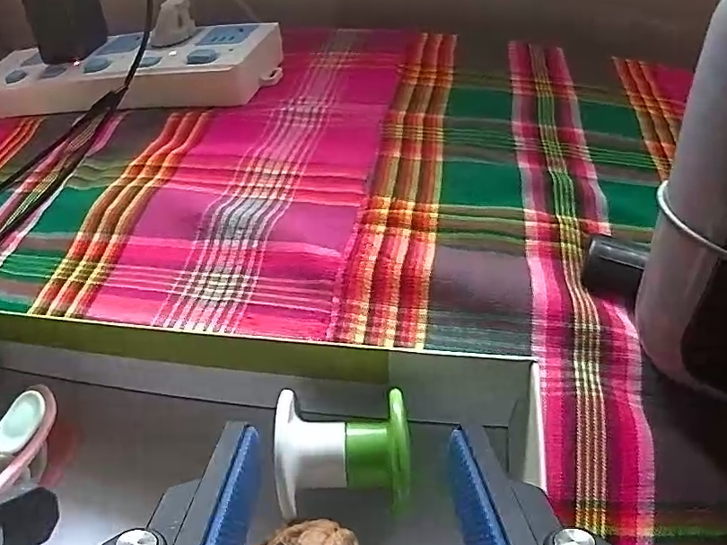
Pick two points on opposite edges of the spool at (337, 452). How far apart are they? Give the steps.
True size ≈ 3.1 cm
Opposite edges: (274, 454), (409, 450)
Apparent size = √((409 − 274)² + (454 − 450)²) = 135 px
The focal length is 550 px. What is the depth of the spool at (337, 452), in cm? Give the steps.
Depth = focal length × true size / apparent size = 550 × 3.1 / 135 = 12.6 cm
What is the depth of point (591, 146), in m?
0.257
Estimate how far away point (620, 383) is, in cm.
16.4
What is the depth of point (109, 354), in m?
0.157
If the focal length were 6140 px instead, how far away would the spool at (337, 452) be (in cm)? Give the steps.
Depth = focal length × true size / apparent size = 6140 × 3.1 / 135 = 141.0 cm
